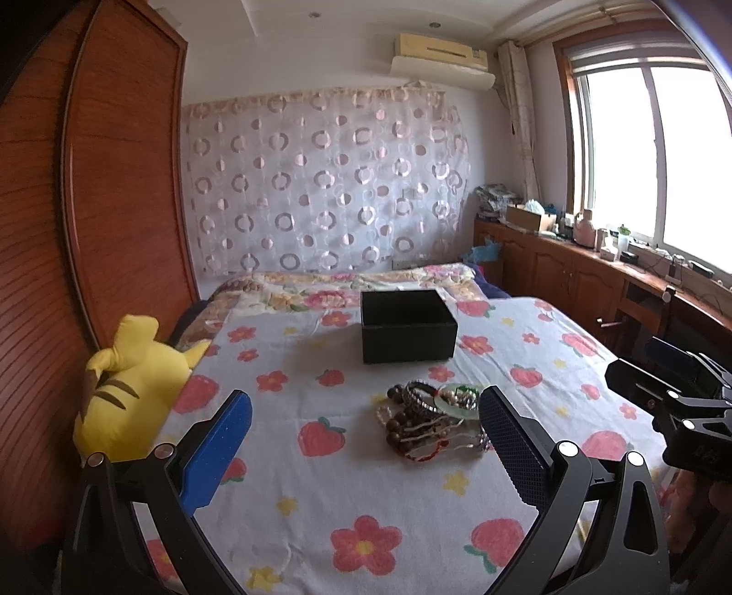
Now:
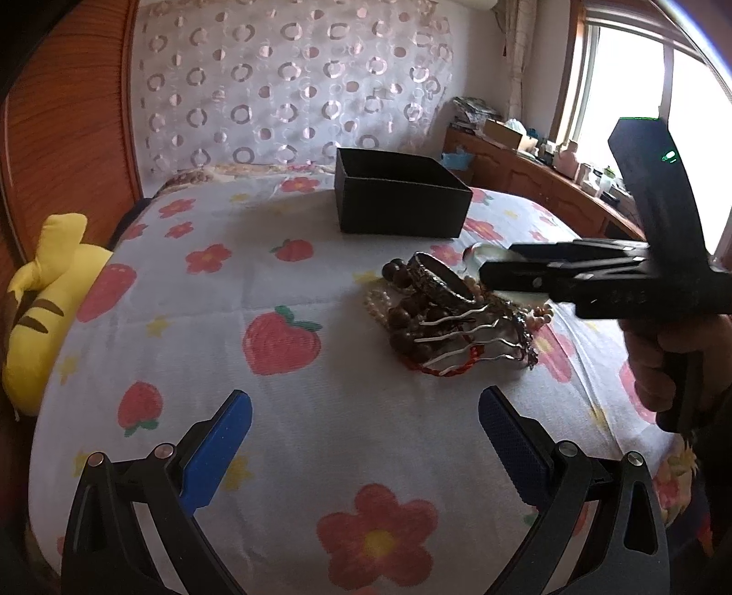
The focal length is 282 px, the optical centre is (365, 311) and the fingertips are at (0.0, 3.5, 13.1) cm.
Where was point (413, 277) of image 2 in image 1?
[405, 399]
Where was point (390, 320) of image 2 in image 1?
[387, 426]
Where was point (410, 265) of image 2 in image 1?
[404, 391]
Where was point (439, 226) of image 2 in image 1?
[436, 352]
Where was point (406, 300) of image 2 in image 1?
[399, 413]
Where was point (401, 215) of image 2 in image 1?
[404, 349]
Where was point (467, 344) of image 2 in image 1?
[437, 439]
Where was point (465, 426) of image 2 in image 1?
[427, 489]
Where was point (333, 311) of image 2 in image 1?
[354, 420]
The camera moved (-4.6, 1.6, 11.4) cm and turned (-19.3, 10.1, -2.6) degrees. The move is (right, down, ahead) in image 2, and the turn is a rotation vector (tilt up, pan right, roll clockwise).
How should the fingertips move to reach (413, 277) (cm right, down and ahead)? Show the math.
In image 1: (405, 399)
Lens distortion: small
Without the rotation = (405, 399) rotated by (19.3, -10.1, 2.6) degrees = (352, 301)
Shift in x = 352 - 413 = -61 px
Pixels from centre = 352 - 365 = -13 px
Depth = (focal length * move right - pixels from centre * move ahead) / shift = (282 * (-4.6) - (-13) * 11.4) / (-61) = (-1297.2 - (-148.2)) / (-61) = -1149 / (-61) = 18.8 cm
Right of the camera = (x - centre x) * depth / focal length = (413 - 365) * 18.8 / 282 = 3.2 cm
Down from the camera = (y - centre y) * depth / focal length = (277 - 311) * 18.8 / 282 = -2.3 cm
From the fingertips = (right, down, depth) - fingertips = (3.2, -2.3, 18.8) - (0.0, 3.5, 13.1) = (3.2, -5.8, 5.7) cm
Between the fingers? no
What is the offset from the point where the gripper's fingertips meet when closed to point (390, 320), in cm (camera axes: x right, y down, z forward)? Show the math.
In image 1: (387, 426)
Lens distortion: small
Without the rotation = (387, 426) rotated by (19.3, -10.1, 2.6) degrees = (334, 325)
Shift in x = 334 - 390 = -56 px
Pixels from centre = 334 - 365 = -31 px
Depth = (focal length * move right - pixels from centre * move ahead) / shift = (282 * (-4.6) - (-31) * 11.4) / (-56) = (-1297.2 - (-353.4)) / (-56) = -943.8 / (-56) = 16.9 cm
Right of the camera = (x - centre x) * depth / focal length = (390 - 365) * 16.9 / 282 = 1.5 cm
Down from the camera = (y - centre y) * depth / focal length = (320 - 311) * 16.9 / 282 = 0.5 cm
From the fingertips = (right, down, depth) - fingertips = (1.5, 0.5, 16.9) - (0.0, 3.5, 13.1) = (1.5, -3.0, 3.8) cm
Between the fingers? no
